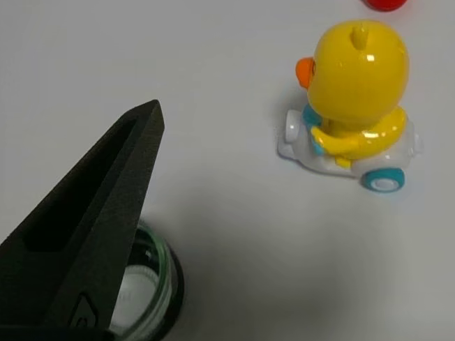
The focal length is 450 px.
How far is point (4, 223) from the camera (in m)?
0.314
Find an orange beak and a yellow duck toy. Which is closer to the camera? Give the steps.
Orange beak: at (307, 63), depth ≈ 24.6 cm
Yellow duck toy: at (354, 76), depth ≈ 21.5 cm
Compare the depths: 21.5 < 24.6
Answer: yellow duck toy
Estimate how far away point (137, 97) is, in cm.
36.4
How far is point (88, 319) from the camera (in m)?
0.076
